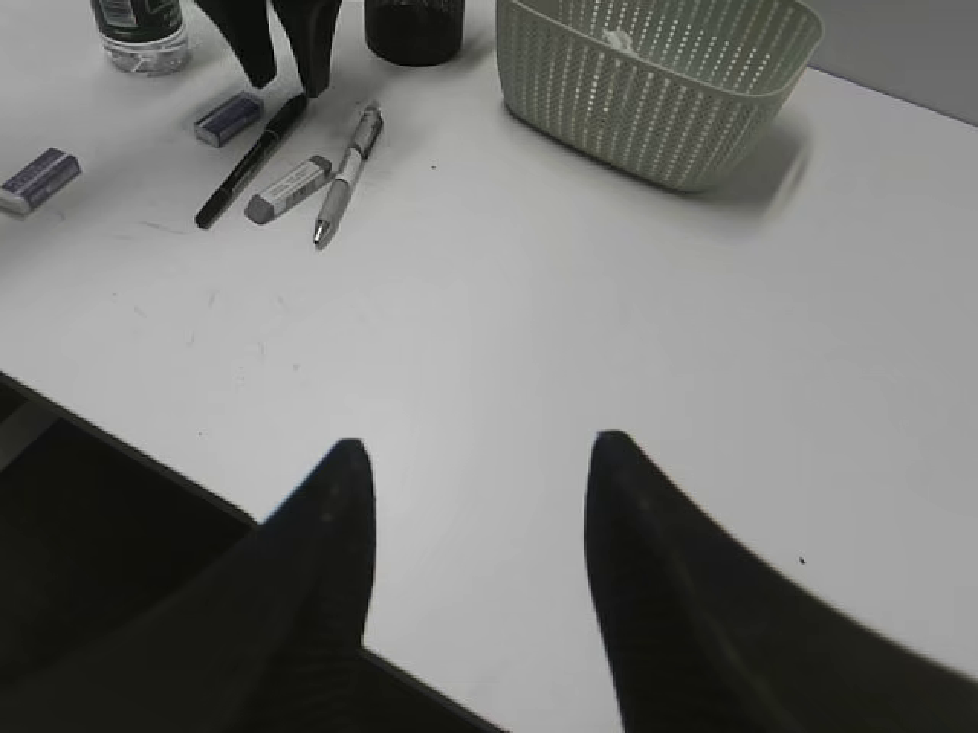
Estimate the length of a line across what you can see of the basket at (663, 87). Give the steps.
Actual span ≈ 19.0 cm
Edge pixels: (505, 95), (787, 95)
Span in pixels = 787 - 505 = 282 px
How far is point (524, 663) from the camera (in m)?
0.31
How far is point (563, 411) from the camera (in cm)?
39.2
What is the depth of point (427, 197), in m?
0.49
